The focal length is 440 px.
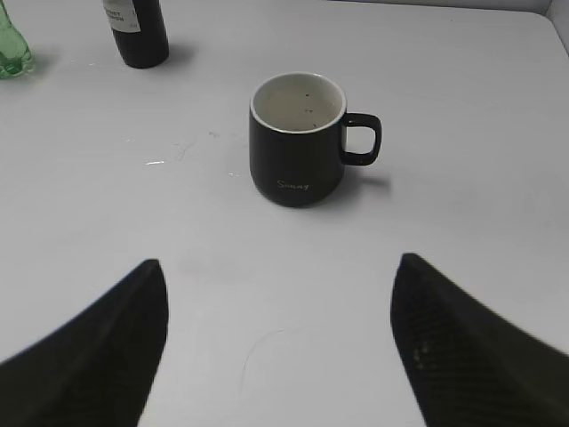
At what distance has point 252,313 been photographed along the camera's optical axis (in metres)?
0.331

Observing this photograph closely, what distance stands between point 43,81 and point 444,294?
1.762 feet

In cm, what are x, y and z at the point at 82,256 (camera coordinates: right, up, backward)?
(-16.8, -4.9, -36.1)

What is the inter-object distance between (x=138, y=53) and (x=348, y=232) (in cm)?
31.9

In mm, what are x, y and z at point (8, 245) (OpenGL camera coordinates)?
(-233, -41, -368)

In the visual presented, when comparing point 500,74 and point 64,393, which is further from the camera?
point 500,74

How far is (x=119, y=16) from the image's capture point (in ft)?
1.512

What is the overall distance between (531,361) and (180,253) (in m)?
0.319

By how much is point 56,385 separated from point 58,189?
386 mm

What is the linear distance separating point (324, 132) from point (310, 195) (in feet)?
0.216

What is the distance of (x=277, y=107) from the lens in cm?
39.2

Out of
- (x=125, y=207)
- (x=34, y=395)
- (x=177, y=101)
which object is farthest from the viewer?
(x=177, y=101)

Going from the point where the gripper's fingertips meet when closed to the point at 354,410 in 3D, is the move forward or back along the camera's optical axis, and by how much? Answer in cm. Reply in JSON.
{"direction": "forward", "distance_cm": 17.0}

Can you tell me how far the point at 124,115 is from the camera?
0.467 metres

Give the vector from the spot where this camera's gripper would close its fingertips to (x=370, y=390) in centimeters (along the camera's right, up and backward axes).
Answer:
(5.8, -10.6, -17.7)

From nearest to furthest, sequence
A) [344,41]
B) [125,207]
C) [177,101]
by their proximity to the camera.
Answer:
[125,207], [177,101], [344,41]

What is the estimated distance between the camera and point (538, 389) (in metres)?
0.063

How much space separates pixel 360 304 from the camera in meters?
0.336

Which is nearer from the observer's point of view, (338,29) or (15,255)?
(15,255)

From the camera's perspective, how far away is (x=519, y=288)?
34.4cm

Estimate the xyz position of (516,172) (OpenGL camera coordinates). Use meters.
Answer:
(0.218, 0.024, -0.418)

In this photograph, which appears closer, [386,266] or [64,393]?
[64,393]

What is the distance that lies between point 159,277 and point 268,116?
290mm

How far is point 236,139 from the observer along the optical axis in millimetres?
446

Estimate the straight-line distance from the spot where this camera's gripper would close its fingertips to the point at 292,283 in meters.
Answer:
0.230

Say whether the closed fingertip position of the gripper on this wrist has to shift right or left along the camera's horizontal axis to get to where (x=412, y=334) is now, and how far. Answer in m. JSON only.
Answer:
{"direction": "right", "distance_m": 0.032}

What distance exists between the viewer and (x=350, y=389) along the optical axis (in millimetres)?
299
